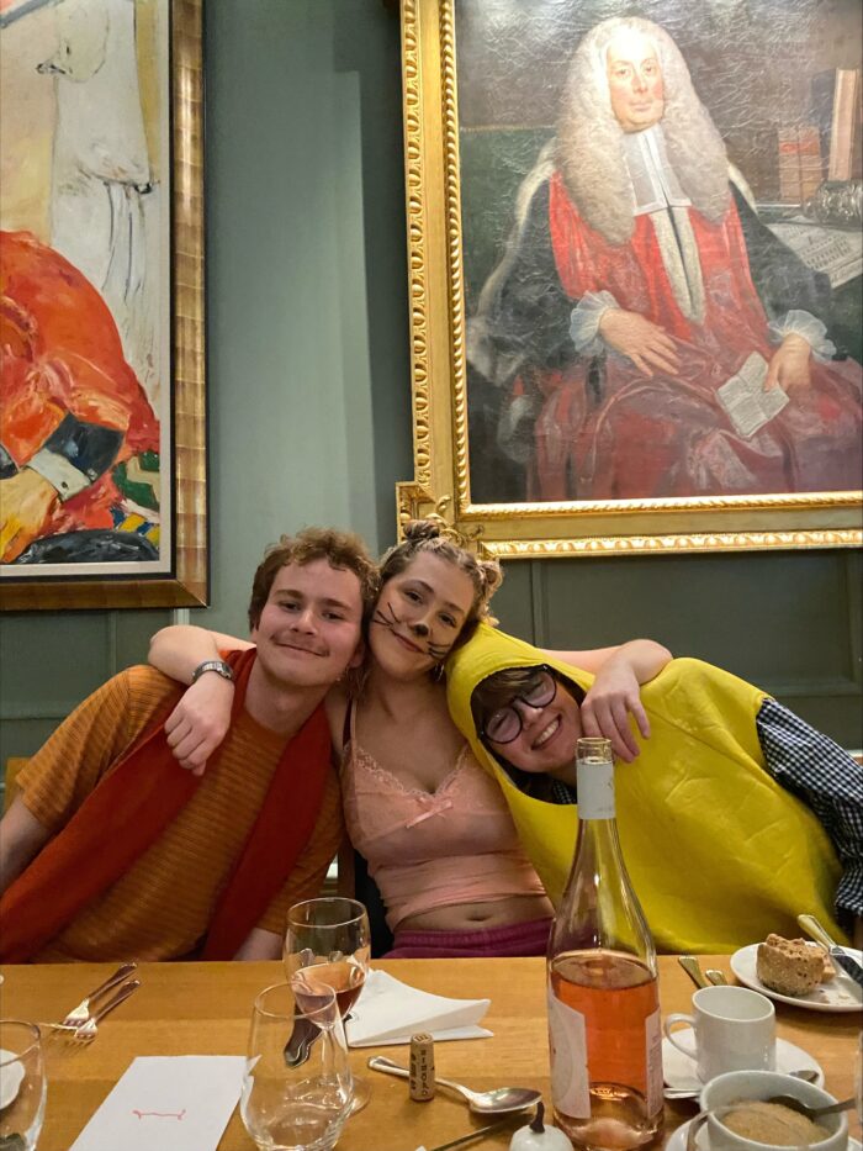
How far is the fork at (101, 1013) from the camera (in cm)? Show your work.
Edge pixels: (68, 1031), (140, 983)
True span parallel to the image plane ~ 9.2 cm
Apparent span = sqrt((140 - 68)**2 + (1031 - 983)**2) = 87 px
Focal length ~ 840 px
Distance = focal length * true span / apparent span = 840 * 9.2 / 87 = 88.8 cm
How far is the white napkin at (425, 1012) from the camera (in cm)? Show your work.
Edge pixels: (346, 1020), (489, 1008)
True span parallel to the image plane ~ 14.6 cm
Apparent span = sqrt((489 - 346)**2 + (1020 - 1008)**2) = 144 px
Distance = focal length * true span / apparent span = 840 * 14.6 / 144 = 85.2 cm
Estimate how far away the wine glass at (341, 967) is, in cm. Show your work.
Edge pixels: (355, 900), (351, 1113)
True span parallel to the image plane ~ 20.2 cm
Apparent span = sqrt((355 - 351)**2 + (1113 - 900)**2) = 213 px
Distance = focal length * true span / apparent span = 840 * 20.2 / 213 = 79.7 cm
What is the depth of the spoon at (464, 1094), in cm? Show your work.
Edge pixels: (367, 1064), (540, 1102)
True span parallel to the image plane ~ 15.1 cm
Apparent span = sqrt((540 - 367)**2 + (1102 - 1064)**2) = 177 px
Distance = focal length * true span / apparent span = 840 * 15.1 / 177 = 71.7 cm
